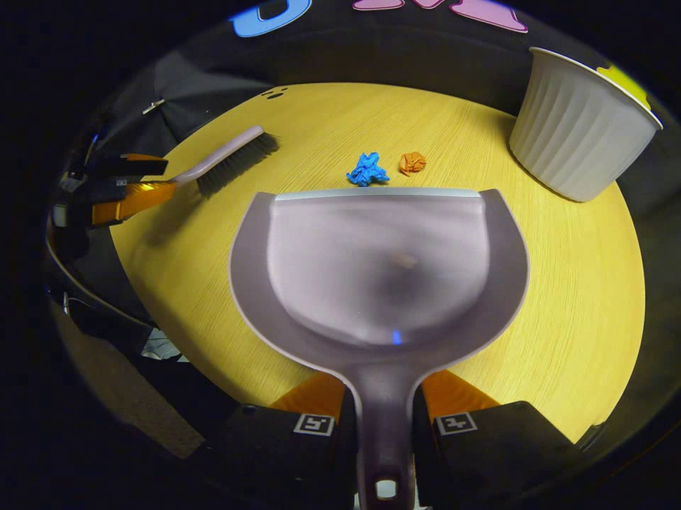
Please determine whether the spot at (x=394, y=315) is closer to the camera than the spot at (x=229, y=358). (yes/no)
Yes

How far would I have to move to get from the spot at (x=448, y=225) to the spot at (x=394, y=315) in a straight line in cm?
9.1

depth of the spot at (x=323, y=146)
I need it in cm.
30.1

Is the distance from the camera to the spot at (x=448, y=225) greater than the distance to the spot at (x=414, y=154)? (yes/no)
No

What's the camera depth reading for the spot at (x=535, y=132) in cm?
17.1

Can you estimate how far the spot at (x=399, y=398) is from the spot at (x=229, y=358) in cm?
17.5

